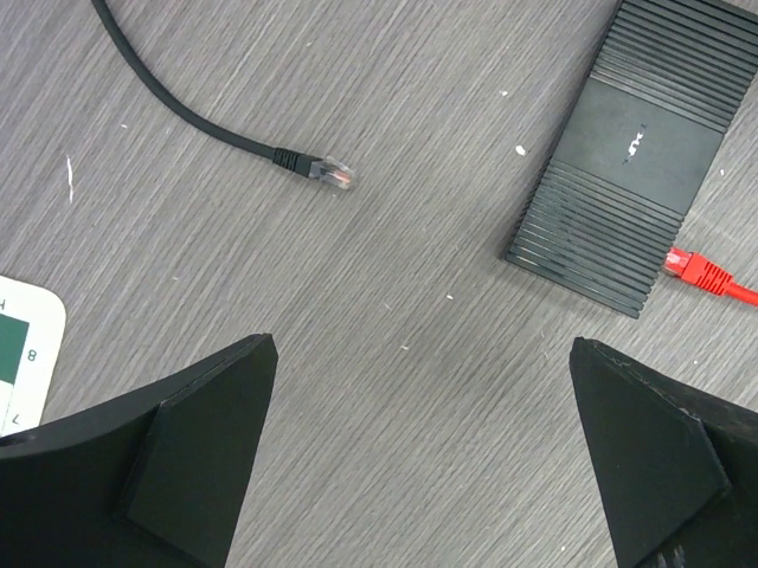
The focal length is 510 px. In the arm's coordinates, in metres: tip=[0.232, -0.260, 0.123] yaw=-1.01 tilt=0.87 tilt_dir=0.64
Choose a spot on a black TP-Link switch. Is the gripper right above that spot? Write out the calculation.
Black TP-Link switch: at (683, 46)
Going straight down, the gripper lands at: (446, 320)
Gap right in the image ≈ 0.105 m
Gap up in the image ≈ 0.120 m
Image right, in the arm's axes = (cos(yaw), sin(yaw)) = (cos(-1.01), sin(-1.01)) = (0.532, -0.847)
Image up, in the arm's axes = (-sin(yaw), cos(yaw)) = (0.847, 0.532)
Move = gap right * image right + gap up * image up = 0.105 * (0.532, -0.847) + 0.120 * (0.847, 0.532) = (0.158, -0.025) m
New position = tip + move = (0.232, -0.260) + (0.158, -0.025) = (0.390, -0.285) m
Length of the move = sqrt(0.158^2 + (-0.025)^2) = 0.160 m
Lined up (within 0.02 m)? 0.160 >= 0.02, so no
